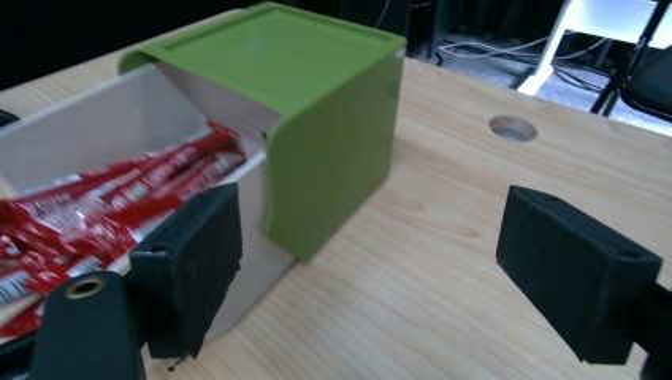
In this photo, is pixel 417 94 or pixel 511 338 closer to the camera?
pixel 511 338

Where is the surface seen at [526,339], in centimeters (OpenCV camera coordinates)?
(12.1, 9.5, 21.7)

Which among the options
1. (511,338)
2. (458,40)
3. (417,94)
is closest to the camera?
(511,338)

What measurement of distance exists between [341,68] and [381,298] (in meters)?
0.15

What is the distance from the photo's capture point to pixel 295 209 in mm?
208

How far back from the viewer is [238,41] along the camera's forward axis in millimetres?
241

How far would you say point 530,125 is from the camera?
1.237ft

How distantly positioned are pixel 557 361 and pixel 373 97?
19.9 centimetres

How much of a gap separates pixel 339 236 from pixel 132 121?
17.2cm

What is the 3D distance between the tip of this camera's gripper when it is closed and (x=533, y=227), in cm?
4.9

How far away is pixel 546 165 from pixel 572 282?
0.999 feet

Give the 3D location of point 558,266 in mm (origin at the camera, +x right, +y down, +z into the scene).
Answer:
(49, 17, 74)

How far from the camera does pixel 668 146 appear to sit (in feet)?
1.14

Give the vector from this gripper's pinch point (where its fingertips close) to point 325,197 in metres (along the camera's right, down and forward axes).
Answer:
(-0.015, -0.002, 0.119)

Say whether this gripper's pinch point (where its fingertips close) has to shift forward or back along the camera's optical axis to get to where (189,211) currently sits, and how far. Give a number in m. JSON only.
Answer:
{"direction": "back", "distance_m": 0.035}

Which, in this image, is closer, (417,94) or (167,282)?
(167,282)

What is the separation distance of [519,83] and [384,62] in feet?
5.40

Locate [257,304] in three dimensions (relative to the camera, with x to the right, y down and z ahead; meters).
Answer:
(-0.053, 0.079, 0.235)

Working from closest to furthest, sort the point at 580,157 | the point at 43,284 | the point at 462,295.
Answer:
the point at 43,284 < the point at 462,295 < the point at 580,157

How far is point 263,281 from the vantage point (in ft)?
0.75

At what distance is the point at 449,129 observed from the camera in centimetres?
37.4

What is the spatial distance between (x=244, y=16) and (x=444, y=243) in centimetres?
23.6

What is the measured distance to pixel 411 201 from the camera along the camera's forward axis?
0.30 meters

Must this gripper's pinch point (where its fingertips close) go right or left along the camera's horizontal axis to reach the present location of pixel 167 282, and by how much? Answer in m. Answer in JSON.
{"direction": "left", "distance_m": 0.040}

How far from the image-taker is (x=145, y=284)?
6.3 cm

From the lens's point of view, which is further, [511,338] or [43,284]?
[511,338]

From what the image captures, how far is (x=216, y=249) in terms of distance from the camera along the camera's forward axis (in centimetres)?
7.9
